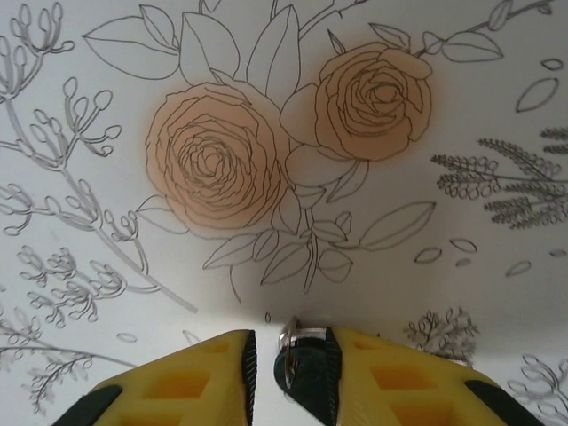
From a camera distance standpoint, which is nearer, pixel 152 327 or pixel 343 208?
pixel 343 208

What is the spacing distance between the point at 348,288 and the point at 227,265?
34 mm

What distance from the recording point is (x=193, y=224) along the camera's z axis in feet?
0.317

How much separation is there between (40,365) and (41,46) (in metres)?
0.109

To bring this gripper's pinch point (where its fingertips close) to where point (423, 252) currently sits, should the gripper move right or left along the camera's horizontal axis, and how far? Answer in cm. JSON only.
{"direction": "right", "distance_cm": 3.3}

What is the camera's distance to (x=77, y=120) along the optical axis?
0.094 metres

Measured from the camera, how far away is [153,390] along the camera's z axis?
2.63 inches

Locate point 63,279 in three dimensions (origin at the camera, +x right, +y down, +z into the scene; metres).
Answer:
(-0.073, 0.022, 0.111)

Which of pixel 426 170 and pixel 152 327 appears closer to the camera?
pixel 426 170

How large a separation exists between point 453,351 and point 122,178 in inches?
4.05

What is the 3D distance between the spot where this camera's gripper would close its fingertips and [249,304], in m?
0.017

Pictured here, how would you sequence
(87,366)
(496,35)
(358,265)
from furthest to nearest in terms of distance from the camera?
(87,366) > (358,265) > (496,35)

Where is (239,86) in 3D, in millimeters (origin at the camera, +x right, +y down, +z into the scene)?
(-11, -30, 83)

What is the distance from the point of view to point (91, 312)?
114 millimetres

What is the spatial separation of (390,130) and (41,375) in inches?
5.83

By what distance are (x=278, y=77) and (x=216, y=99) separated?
1.6cm

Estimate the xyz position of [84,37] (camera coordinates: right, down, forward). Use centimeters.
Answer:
(-5.1, -4.4, 8.7)

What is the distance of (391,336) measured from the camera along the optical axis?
9.6 centimetres

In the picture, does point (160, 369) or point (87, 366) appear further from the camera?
point (87, 366)

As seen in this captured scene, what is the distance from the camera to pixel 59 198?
0.102 meters

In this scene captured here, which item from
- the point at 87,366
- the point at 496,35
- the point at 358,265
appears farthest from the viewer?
the point at 87,366

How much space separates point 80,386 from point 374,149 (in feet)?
0.432

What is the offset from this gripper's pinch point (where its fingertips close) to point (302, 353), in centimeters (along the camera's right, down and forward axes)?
(0.3, 0.5, 0.7)

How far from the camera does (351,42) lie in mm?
76

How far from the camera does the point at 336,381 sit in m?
0.088

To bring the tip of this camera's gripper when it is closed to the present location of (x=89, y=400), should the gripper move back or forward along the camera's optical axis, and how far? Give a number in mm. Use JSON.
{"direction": "back", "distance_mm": 32}

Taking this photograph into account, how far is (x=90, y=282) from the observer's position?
110 millimetres
